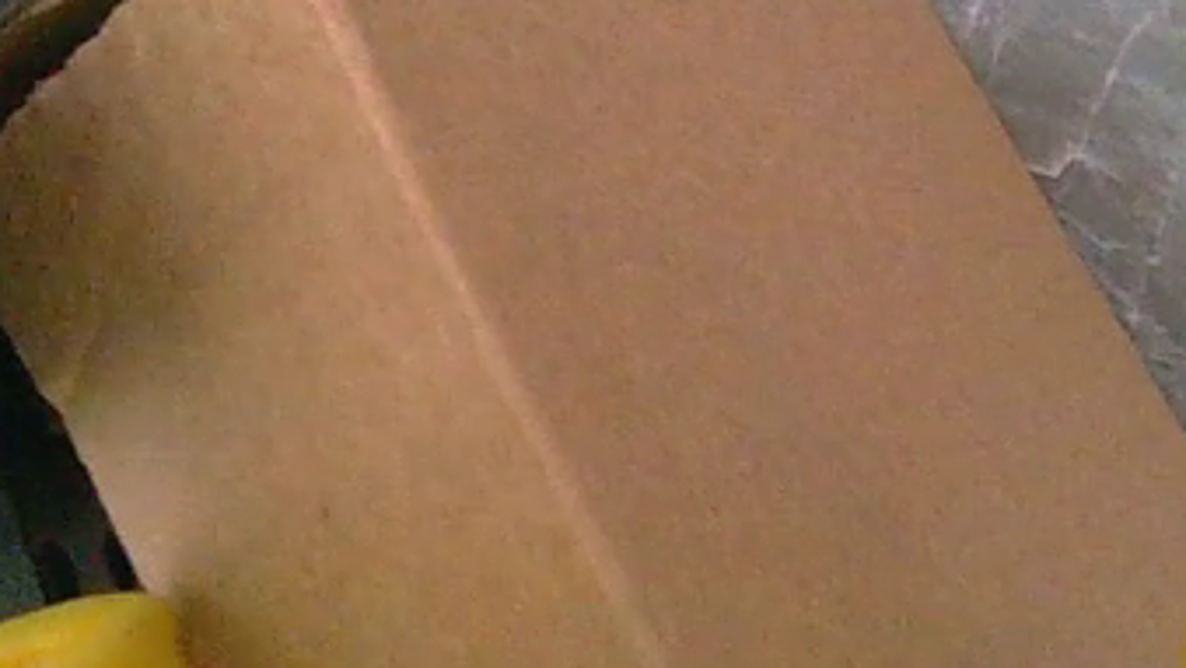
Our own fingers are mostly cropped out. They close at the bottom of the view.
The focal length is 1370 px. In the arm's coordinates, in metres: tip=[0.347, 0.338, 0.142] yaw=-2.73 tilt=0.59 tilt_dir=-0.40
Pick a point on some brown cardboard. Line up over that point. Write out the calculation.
Brown cardboard: pixel (659, 487)
Spot straight below the gripper: (684, 656)
Gap right in the picture ≈ 0.003 m
Gap up in the picture ≈ 0.014 m
Picture right, in the arm's axes = (cos(yaw), sin(yaw)) = (cos(-2.73), sin(-2.73)) = (-0.916, -0.400)
Picture up, in the arm's axes = (-sin(yaw), cos(yaw)) = (0.400, -0.916)
Move = gap right × picture right + gap up × picture up = 0.003 × (-0.916, -0.400) + 0.014 × (0.400, -0.916) = (0.003, -0.014) m
Target = tip + move = (0.347, 0.338) + (0.003, -0.014) = (0.350, 0.324) m
Distance to move = √(0.003² + (-0.014)²) = 0.014 m
Lined up already (within 0.02 m)? 0.014 < 0.02, so yes
